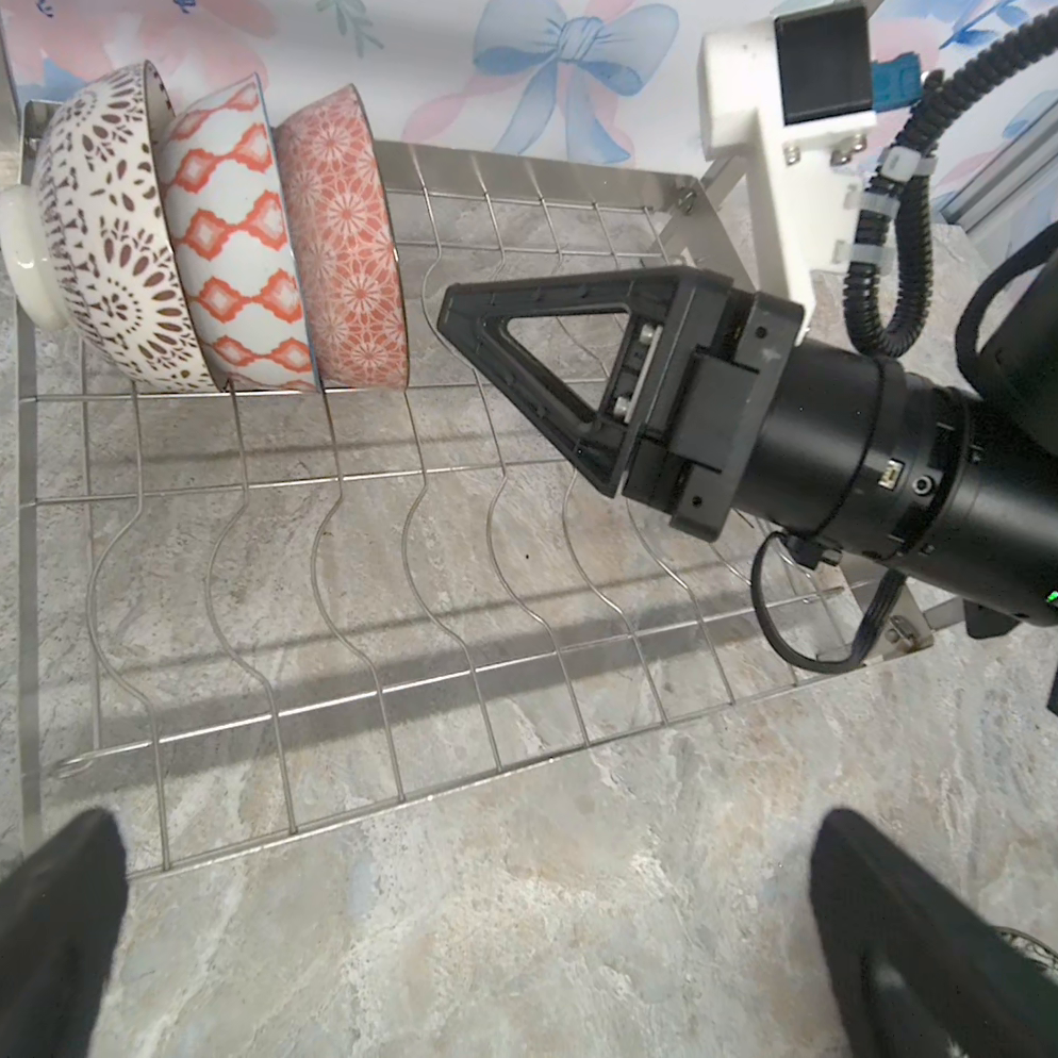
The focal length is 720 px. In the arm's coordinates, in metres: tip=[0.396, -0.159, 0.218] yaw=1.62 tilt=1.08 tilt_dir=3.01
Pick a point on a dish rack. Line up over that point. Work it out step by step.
Dish rack: pixel (340, 608)
Spot straight below the gripper: (286, 911)
Offset right in the picture ≈ 0.009 m
Offset up in the picture ≈ 0.107 m
Picture right, in the arm's axes = (cos(yaw), sin(yaw)) = (cos(1.62), sin(1.62)) = (-0.049, 0.999)
Picture up, in the arm's axes = (-sin(yaw), cos(yaw)) = (-0.999, -0.049)
Move = offset right × picture right + offset up × picture up = 0.009 × (-0.049, 0.999) + 0.107 × (-0.999, -0.049) = (-0.107, 0.004) m
Target = tip + move = (0.396, -0.159) + (-0.107, 0.004) = (0.289, -0.155) m
Length of the move = √((-0.107)² + 0.004²) = 0.107 m
Lined up already (within 0.02 m)? 0.107 ≥ 0.02, so no
